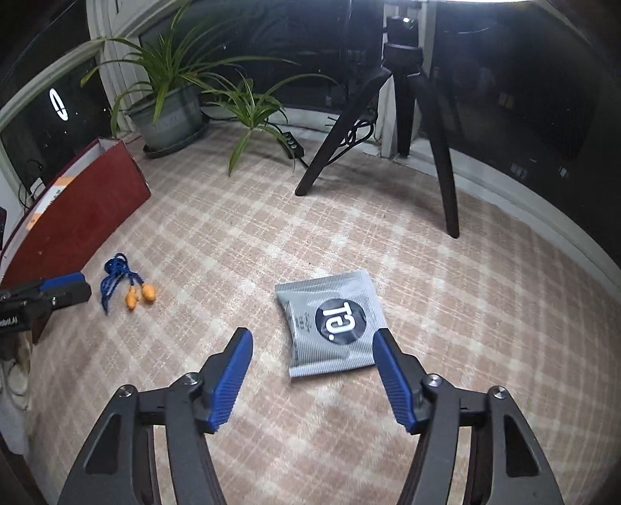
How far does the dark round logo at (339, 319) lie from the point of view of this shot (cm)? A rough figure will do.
Roughly 17 centimeters.
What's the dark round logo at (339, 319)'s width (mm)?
Roughly 37 millimeters.
